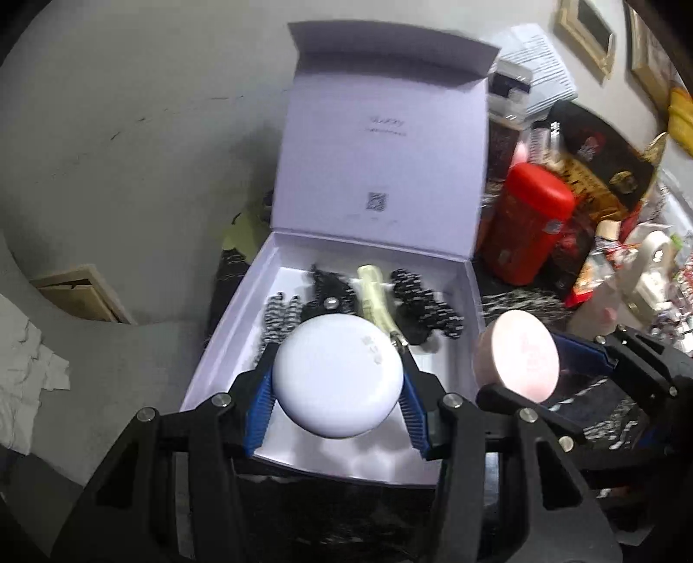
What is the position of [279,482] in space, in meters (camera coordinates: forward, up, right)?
(0.168, -0.170, -0.049)

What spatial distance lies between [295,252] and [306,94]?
188 mm

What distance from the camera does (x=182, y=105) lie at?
0.959 ft

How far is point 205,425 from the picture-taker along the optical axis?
6.2cm

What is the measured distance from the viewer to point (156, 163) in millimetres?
346

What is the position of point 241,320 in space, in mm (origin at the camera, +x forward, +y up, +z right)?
(239, -41, -92)

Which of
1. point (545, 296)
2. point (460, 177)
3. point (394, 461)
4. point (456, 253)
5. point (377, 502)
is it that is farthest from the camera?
point (545, 296)

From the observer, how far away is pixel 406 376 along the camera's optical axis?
0.305 ft

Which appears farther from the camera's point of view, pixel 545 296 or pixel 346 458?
pixel 545 296

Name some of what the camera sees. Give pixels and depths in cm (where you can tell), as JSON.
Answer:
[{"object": "cream clip", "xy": [372, 290], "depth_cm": 27.2}, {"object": "round pink-white case", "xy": [515, 354], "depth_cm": 10.2}, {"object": "dotted black scrunchie", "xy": [422, 303], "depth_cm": 24.4}, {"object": "white box", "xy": [469, 277], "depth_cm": 25.9}, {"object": "round white compact", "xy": [338, 374], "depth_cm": 8.8}, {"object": "checked hair tie", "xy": [279, 313]}]

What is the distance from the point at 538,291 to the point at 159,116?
650mm

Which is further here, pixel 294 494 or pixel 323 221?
pixel 323 221

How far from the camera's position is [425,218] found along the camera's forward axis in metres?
0.267

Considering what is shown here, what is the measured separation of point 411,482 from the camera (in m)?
0.169

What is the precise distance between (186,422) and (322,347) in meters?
0.056

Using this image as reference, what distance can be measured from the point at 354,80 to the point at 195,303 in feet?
1.945

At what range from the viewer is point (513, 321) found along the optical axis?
11.4 centimetres

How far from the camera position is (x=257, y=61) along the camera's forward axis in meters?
0.271
